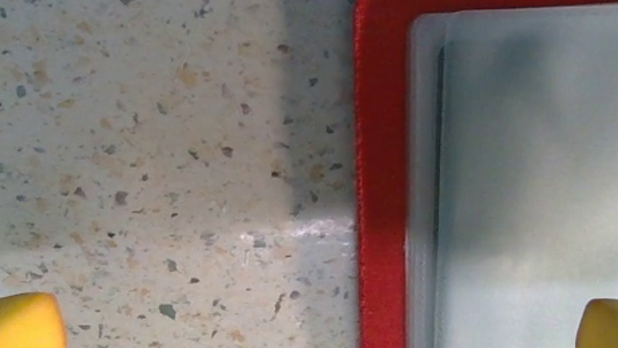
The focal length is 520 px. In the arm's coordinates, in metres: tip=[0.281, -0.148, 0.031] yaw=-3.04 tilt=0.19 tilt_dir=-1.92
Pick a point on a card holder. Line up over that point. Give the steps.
Card holder: at (381, 216)
Where the gripper would land: (311, 262)
Error right in the picture ≈ 0.014 m
Error up in the picture ≈ 0.012 m
Picture right, in the arm's axes = (cos(yaw), sin(yaw)) = (cos(-3.04), sin(-3.04)) = (-0.995, -0.101)
Picture up, in the arm's axes = (-sin(yaw), cos(yaw)) = (0.101, -0.995)
Move = error right × picture right + error up × picture up = 0.014 × (-0.995, -0.101) + 0.012 × (0.101, -0.995) = (-0.013, -0.013) m
Goal = tip + move = (0.281, -0.148) + (-0.013, -0.013) = (0.268, -0.161) m
Distance to move = √((-0.013)² + (-0.013)²) = 0.018 m
Lined up before moving (within 0.02 m)? 0.018 < 0.02, so yes
